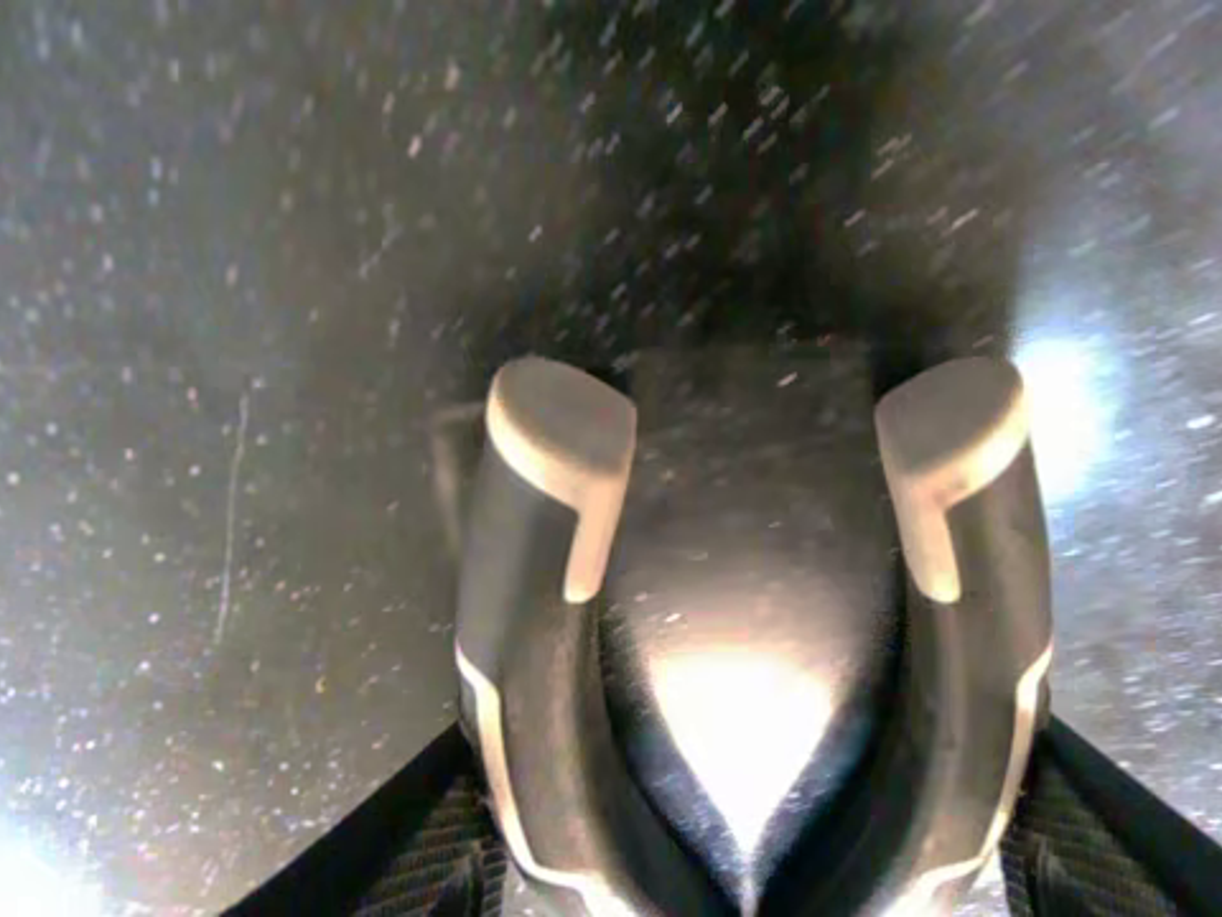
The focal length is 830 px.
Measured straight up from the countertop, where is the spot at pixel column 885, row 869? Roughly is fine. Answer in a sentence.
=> Relative to the countertop, the height of the spot at pixel column 885, row 869 is 15 mm.
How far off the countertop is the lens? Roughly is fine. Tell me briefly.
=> The camera is 75 mm above the countertop.
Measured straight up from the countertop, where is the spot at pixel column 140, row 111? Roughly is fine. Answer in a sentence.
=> Measured up from the countertop, the spot at pixel column 140, row 111 is at 0 mm.
